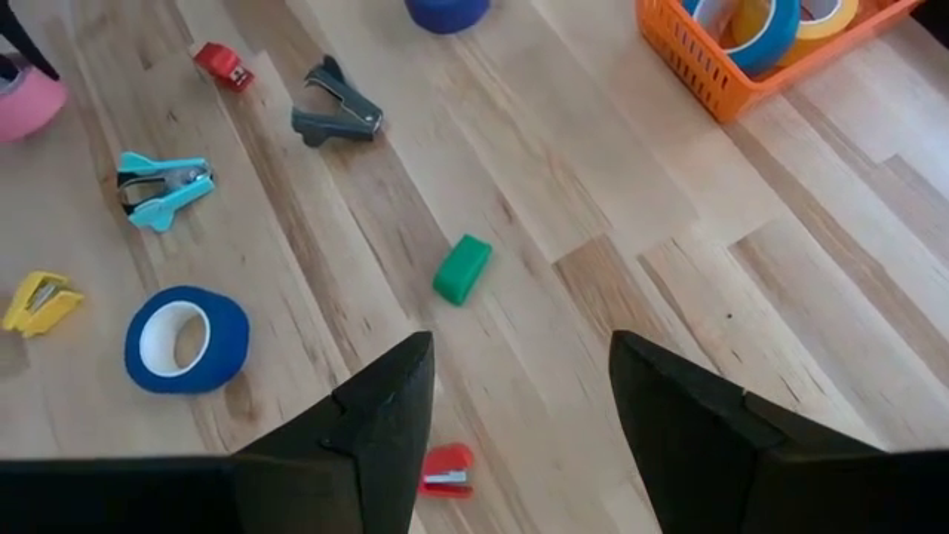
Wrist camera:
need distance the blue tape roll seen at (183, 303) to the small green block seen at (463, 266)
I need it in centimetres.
16.6cm
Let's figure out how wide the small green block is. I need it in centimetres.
2.1cm
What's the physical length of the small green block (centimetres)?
3.7cm
